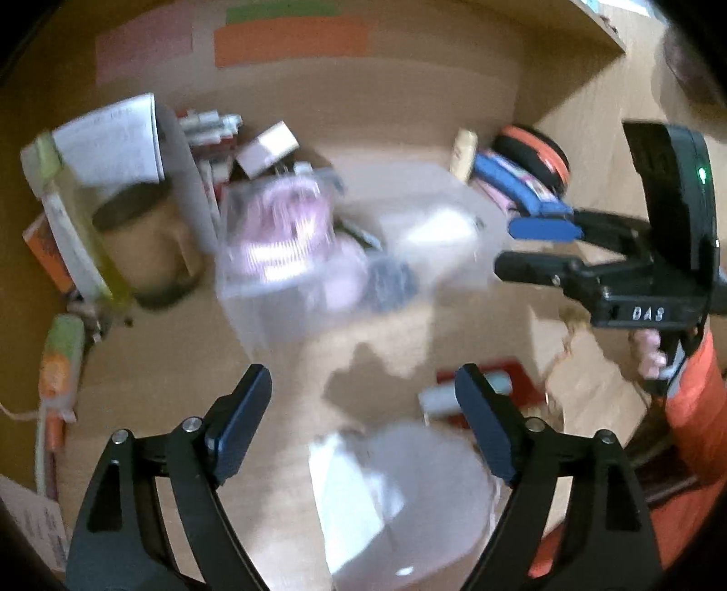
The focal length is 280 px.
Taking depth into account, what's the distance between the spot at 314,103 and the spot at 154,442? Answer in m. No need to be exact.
approx. 0.41 meters
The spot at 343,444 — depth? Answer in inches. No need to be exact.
approx. 6 inches
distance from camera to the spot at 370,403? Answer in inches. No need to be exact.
approx. 7 inches
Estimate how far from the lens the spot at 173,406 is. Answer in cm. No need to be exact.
approx. 17 centimeters
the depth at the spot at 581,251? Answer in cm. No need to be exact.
approx. 35 centimeters
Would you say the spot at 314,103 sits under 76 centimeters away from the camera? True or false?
true
